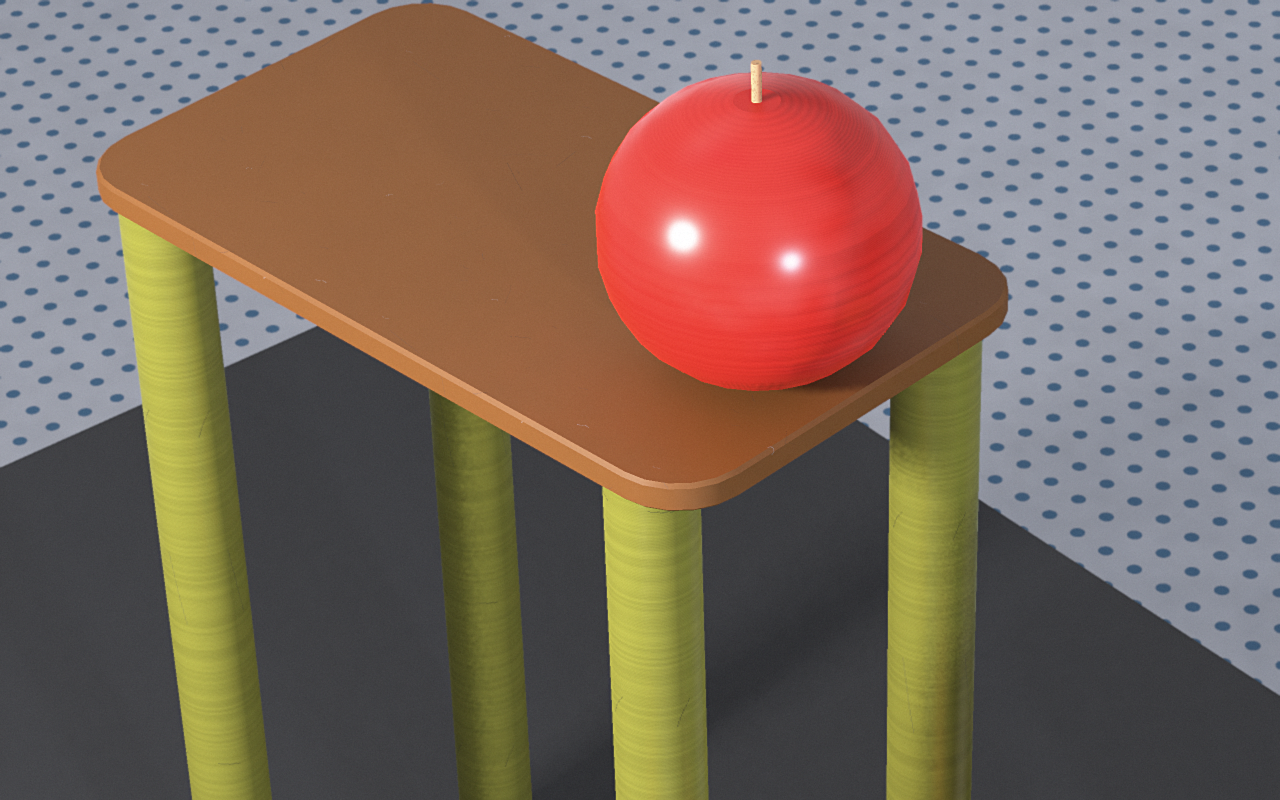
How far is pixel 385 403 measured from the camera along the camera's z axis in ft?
4.788

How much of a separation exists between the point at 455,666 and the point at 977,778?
0.189 m

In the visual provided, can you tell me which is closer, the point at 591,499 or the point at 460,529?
the point at 460,529

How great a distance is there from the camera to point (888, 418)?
263.1 centimetres

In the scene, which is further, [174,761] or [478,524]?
[174,761]

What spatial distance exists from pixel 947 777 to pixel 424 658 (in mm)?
323

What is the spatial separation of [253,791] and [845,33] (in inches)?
78.93

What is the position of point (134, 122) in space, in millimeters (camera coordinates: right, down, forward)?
(-393, -216, 2990)

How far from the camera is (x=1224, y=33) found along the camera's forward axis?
305.3cm

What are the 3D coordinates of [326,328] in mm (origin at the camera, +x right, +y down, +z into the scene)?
(-79, -18, 965)

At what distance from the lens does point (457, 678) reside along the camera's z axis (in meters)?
1.199

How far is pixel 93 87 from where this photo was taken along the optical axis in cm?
303.6

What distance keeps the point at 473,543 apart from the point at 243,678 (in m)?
0.094

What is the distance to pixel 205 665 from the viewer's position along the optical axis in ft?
3.599

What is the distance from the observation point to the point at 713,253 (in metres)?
0.881

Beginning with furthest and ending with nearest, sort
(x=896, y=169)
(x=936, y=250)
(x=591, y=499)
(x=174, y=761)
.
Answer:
(x=591, y=499) > (x=174, y=761) > (x=936, y=250) > (x=896, y=169)

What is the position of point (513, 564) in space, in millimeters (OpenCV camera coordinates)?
(-39, 50, 1177)

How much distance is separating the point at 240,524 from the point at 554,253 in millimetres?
155

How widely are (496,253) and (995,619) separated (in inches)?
16.14

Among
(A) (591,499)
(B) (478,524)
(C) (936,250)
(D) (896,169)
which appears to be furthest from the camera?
(A) (591,499)

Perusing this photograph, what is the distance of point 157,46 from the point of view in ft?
10.128

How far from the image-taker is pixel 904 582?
101.4cm
